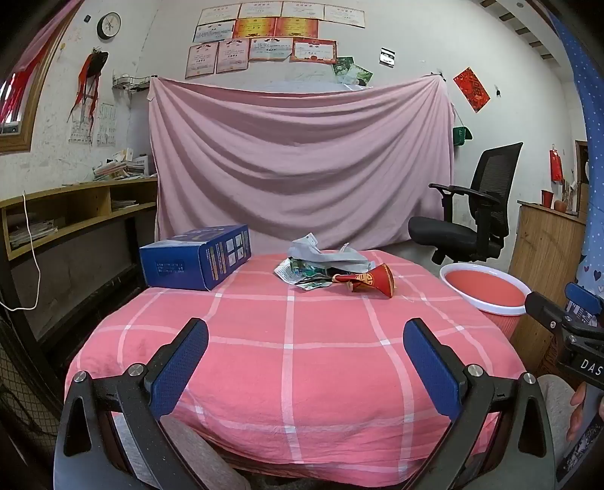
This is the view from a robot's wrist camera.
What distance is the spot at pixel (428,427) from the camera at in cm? 14.0
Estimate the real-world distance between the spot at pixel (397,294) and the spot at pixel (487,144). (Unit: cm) 182.7
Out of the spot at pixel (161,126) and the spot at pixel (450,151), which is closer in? spot at pixel (161,126)
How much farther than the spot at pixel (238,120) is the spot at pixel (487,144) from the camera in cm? 16.6
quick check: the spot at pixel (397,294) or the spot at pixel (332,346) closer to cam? spot at pixel (332,346)
